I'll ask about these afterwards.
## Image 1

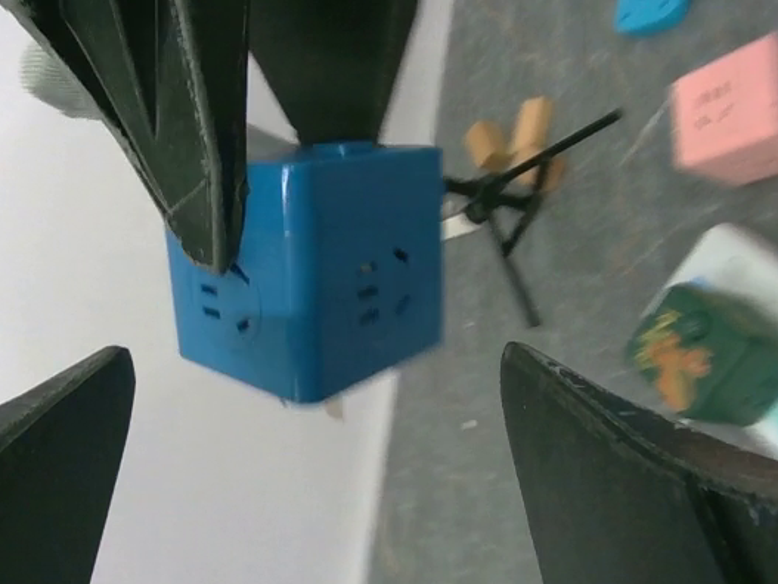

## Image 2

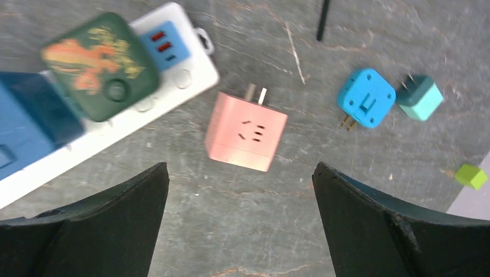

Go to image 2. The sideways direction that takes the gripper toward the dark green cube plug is left.
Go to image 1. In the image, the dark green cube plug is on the right.
